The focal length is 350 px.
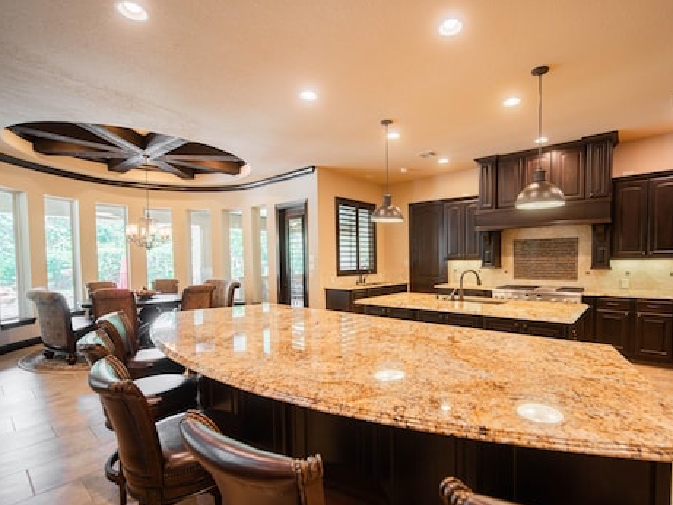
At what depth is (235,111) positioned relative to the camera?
3778 mm

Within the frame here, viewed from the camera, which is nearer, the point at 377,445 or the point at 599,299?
the point at 377,445

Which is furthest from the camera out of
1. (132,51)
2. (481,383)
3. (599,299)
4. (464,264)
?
(464,264)

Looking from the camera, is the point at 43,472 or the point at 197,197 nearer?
the point at 43,472

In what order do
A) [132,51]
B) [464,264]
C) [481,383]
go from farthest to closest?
[464,264]
[132,51]
[481,383]

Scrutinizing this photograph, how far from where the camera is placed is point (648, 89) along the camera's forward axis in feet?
9.61

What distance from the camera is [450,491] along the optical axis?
612mm

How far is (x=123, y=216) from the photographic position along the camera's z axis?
24.5 feet

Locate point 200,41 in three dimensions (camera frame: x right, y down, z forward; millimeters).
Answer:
(-885, -1414, 2590)

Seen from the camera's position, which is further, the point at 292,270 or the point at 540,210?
the point at 292,270

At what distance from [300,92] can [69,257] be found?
5.68 meters

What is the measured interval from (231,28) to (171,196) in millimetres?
6036

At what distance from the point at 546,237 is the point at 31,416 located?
20.5 ft

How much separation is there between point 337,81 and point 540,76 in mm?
1686

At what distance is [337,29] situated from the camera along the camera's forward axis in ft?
7.77

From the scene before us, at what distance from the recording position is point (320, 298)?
5.81 metres

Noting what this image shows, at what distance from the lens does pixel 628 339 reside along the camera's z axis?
3825 mm

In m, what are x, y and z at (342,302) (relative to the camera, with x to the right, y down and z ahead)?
(0.14, 0.82, 5.63)

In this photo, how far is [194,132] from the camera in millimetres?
4425

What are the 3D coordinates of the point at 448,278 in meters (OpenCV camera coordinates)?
(2.04, 0.47, 6.04)

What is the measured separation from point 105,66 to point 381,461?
3.37m

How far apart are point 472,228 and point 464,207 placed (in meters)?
0.38

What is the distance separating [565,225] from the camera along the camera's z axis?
15.2ft
